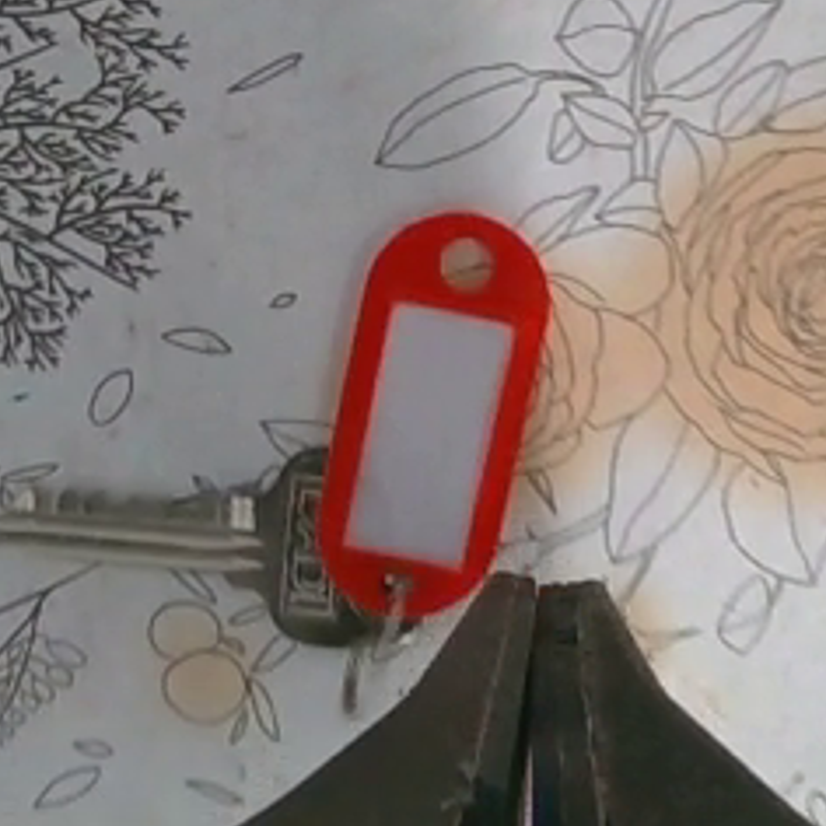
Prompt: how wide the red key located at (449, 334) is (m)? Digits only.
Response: 0.021

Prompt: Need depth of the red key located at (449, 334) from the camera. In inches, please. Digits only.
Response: 6.3

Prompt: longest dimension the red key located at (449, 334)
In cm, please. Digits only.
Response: 4.8

